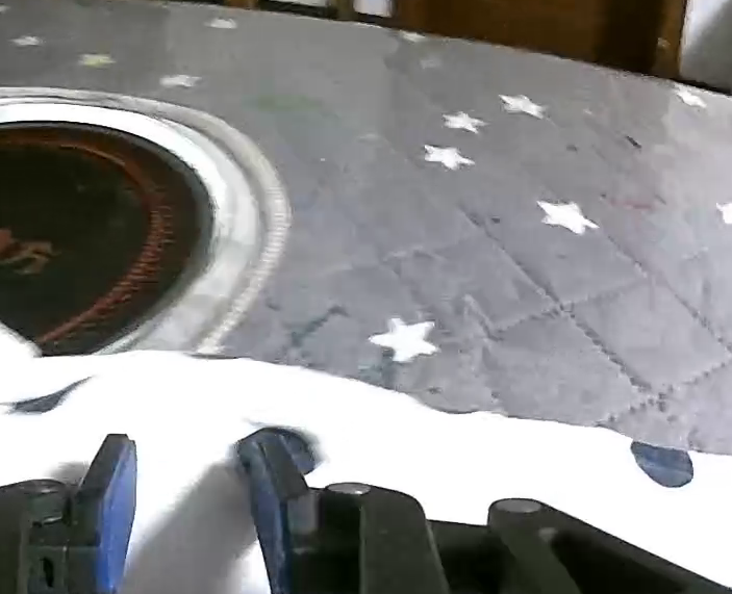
Who is nearer to the camera, the point at (536,468) or the point at (323,49)?
=> the point at (536,468)
Looking at this photo, what's the depth of the point at (600,182)?
=> 38.9 cm
How distant is the point at (650,575) from the point at (600,182)?
=> 33.5 cm
What is the distance between the camera and the point at (707,43)?
=> 196.0 cm
quick q: the point at (190,411) under 12 cm from the cam?
=> no
